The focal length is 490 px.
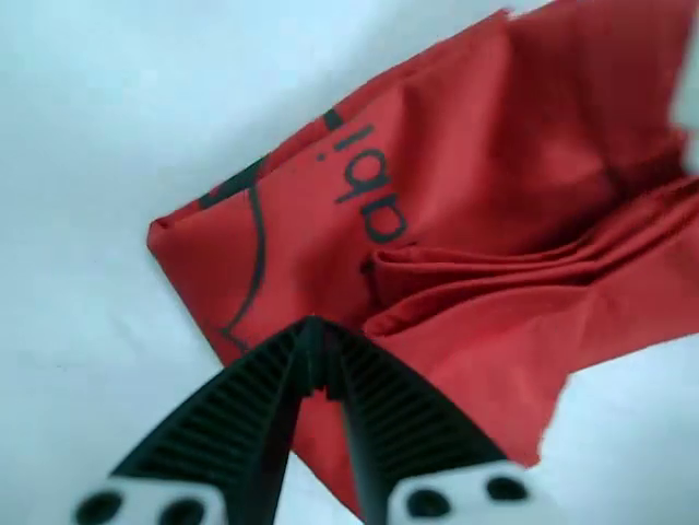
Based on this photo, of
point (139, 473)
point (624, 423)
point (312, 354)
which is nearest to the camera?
point (139, 473)

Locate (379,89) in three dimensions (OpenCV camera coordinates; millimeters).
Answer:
(9, -54, 153)

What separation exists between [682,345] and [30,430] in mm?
258

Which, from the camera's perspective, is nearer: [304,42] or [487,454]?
[487,454]

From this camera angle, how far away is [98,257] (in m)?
0.176

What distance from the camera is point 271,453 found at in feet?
0.310

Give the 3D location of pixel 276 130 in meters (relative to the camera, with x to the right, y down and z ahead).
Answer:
(-0.024, -0.043, 0.161)

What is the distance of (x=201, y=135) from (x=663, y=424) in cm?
20.9

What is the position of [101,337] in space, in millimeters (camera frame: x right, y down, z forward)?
(-93, 28, 186)

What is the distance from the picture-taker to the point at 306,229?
15.9cm

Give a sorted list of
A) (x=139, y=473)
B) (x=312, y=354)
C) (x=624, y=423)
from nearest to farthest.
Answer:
(x=139, y=473) → (x=312, y=354) → (x=624, y=423)

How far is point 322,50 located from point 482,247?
8.1 cm

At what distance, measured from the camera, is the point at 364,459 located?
3.48 inches

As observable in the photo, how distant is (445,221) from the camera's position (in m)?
0.160

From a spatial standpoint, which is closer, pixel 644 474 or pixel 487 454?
pixel 487 454

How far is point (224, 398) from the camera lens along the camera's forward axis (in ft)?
0.318

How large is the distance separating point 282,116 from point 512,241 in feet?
0.285

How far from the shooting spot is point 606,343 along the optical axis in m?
0.172

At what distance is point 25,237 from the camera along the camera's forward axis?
0.174m

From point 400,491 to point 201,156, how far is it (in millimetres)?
127

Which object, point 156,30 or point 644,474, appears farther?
point 644,474

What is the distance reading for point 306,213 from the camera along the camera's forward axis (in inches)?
6.20

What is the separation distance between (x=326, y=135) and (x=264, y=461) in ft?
0.333
